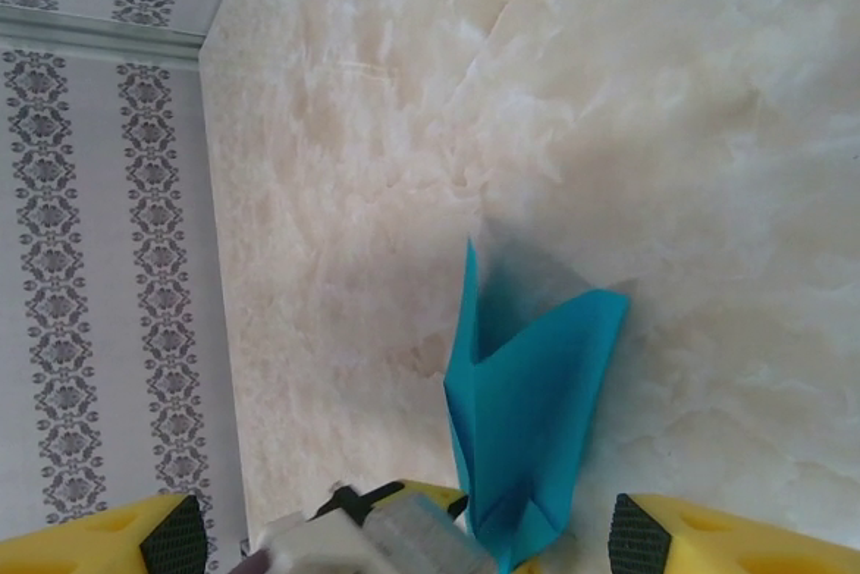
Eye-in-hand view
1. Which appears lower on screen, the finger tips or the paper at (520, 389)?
the finger tips
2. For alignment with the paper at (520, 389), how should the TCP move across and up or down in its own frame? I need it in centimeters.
5.3 centimetres to the right; 7.9 centimetres down
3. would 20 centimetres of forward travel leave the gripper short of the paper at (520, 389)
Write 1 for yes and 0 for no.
0
